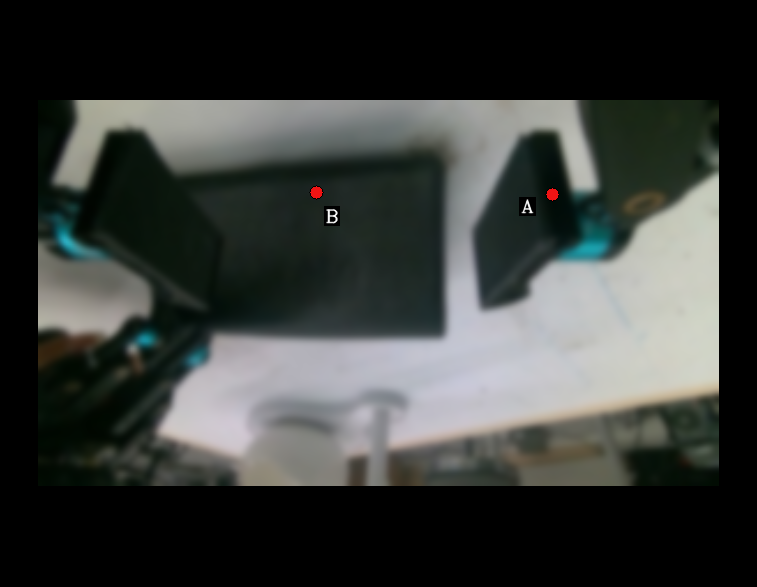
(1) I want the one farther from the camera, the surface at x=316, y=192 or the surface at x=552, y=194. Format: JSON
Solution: {"result": "surface at x=316, y=192"}
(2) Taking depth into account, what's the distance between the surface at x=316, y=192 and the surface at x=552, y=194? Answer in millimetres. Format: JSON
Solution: {"result_mm": 131}
